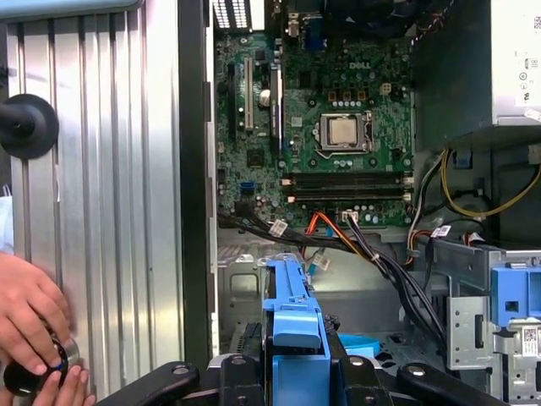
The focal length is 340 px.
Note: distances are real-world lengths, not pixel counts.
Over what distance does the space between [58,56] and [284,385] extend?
494 mm

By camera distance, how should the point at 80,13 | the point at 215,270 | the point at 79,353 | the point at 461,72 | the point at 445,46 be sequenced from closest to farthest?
the point at 215,270
the point at 461,72
the point at 445,46
the point at 80,13
the point at 79,353

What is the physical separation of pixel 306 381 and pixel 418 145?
1.221ft

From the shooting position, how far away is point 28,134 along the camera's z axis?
1.370 ft

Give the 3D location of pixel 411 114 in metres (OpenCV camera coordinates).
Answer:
(0.178, -0.117, 0.421)

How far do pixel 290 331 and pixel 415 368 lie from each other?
43 mm

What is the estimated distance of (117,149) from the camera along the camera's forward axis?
0.432 m

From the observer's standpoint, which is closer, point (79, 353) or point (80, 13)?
point (80, 13)

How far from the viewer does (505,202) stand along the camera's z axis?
40.2cm

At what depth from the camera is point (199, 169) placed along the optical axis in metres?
0.259

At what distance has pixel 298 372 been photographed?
0.392ft

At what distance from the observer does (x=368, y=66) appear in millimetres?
416

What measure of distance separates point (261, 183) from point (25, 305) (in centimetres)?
31.2

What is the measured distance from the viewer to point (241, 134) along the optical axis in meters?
0.415

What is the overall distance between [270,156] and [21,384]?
40.7 cm

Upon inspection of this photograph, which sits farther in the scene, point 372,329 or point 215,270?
point 372,329

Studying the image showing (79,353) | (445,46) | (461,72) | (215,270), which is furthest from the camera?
(79,353)

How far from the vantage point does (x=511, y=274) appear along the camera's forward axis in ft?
0.868

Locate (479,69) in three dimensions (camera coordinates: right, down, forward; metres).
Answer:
(0.185, -0.121, 0.293)

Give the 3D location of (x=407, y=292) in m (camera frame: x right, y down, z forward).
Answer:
(0.137, 0.085, 0.331)

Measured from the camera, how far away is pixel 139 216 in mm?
434

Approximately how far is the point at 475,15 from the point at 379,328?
362 mm

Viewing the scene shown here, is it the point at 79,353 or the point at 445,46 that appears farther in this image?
the point at 79,353
